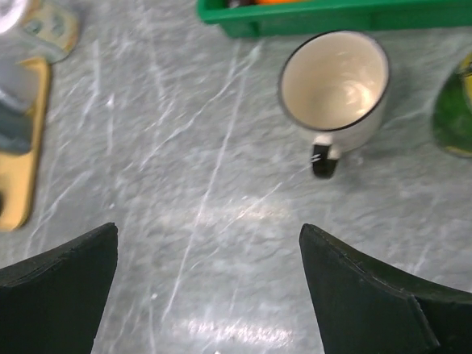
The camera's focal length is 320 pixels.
For the mug at (335, 78) to be centred across the width of the image, it must move to the left.
Best lateral move for the gripper to line up with the green crate at (311, 16): right.
Vertical direction of the mug at (335, 78) from the green crate at (311, 16) in the frame: down
Relative to the handle at (323, 161), the mug at (335, 78) is, in the camera's directions, 34 mm right, 94 mm up and 65 mm forward.
